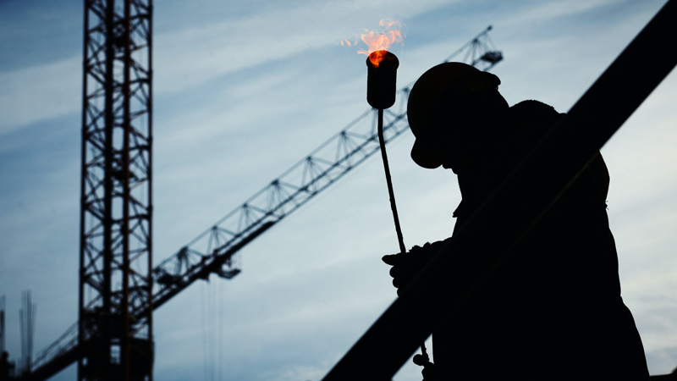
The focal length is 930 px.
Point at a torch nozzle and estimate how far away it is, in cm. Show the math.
Position in the image: (381, 79)
Opposite edges: (381, 109), (382, 50)
Span in pixels = sqrt((382 - 381)^2 + (109 - 50)^2) = 59 px
Actual span: about 13.1 cm
Distance = focal length * actual span / span in pixels = 930 * 13.1 / 59 = 206.5 cm
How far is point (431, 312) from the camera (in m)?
1.430
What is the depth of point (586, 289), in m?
2.052
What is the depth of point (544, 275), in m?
2.074
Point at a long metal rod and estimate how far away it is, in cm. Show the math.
Position in the image: (392, 196)
Opposite edges: (378, 110), (424, 356)
Span in pixels = sqrt((424 - 378)^2 + (356 - 110)^2) = 250 px
Actual span: about 60.1 cm
Distance = focal length * actual span / span in pixels = 930 * 60.1 / 250 = 223.6 cm
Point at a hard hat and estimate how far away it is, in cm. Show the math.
Position in the image: (432, 103)
Opposite edges: (411, 157), (467, 64)
Span in pixels = sqrt((467 - 411)^2 + (157 - 64)^2) = 109 px
Actual span: about 29.2 cm
Distance = focal length * actual span / span in pixels = 930 * 29.2 / 109 = 249.1 cm
